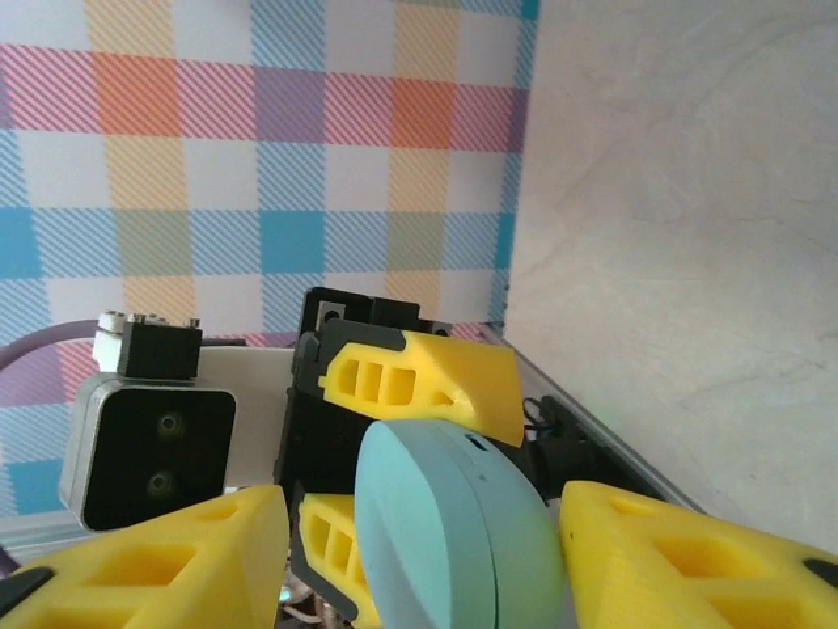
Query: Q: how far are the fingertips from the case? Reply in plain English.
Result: Close to 11 millimetres.
